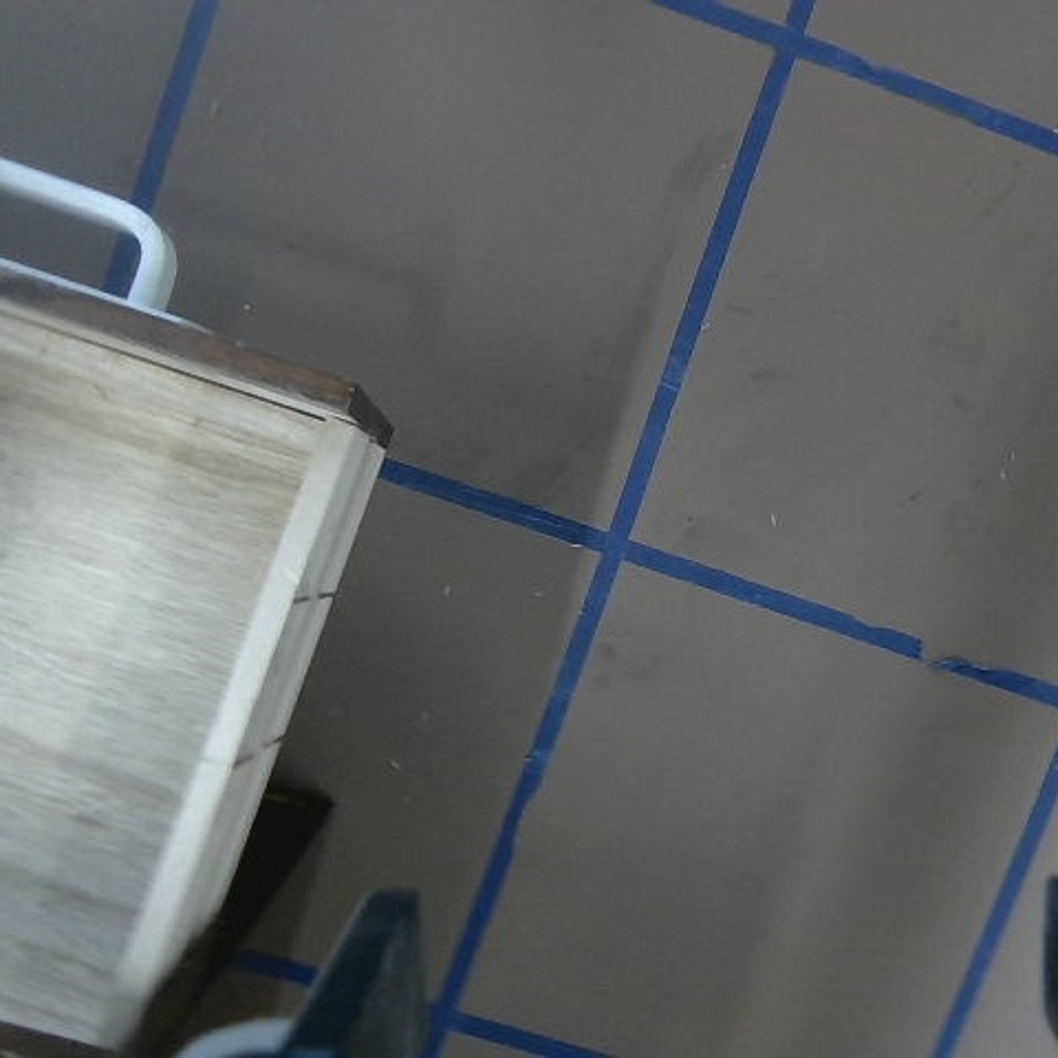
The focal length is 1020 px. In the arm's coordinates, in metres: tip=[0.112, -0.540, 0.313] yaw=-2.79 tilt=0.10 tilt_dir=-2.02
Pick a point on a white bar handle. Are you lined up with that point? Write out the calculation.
White bar handle: pixel (45, 188)
Where the gripper would land: (632, 636)
Gap right in the picture ≈ -0.186 m
Gap up in the picture ≈ 0.164 m
Picture right, in the arm's axes = (cos(yaw), sin(yaw)) = (cos(-2.79), sin(-2.79)) = (-0.939, -0.344)
Picture up, in the arm's axes = (-sin(yaw), cos(yaw)) = (0.344, -0.939)
Move = gap right · picture right + gap up · picture up = -0.186 · (-0.939, -0.344) + 0.164 · (0.344, -0.939) = (0.231, -0.090) m
Goal = tip + move = (0.112, -0.540) + (0.231, -0.090) = (0.343, -0.630) m
Distance to move = √(0.231² + (-0.090)²) = 0.248 m
Lined up (within 0.02 m)? 0.248 ≥ 0.02, so no
